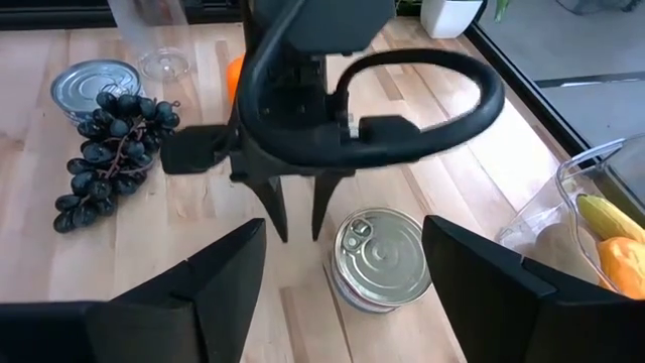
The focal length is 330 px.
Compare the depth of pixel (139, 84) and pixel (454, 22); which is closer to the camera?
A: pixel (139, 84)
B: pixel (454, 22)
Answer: A
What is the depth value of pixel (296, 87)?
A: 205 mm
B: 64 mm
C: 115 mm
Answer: A
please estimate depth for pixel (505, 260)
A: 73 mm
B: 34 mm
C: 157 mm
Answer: A
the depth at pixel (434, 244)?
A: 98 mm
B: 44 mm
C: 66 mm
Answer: A
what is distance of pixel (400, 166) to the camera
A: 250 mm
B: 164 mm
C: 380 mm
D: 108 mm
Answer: C
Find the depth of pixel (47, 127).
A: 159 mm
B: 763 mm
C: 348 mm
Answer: C
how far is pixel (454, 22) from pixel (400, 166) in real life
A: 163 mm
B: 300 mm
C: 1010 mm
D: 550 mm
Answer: B
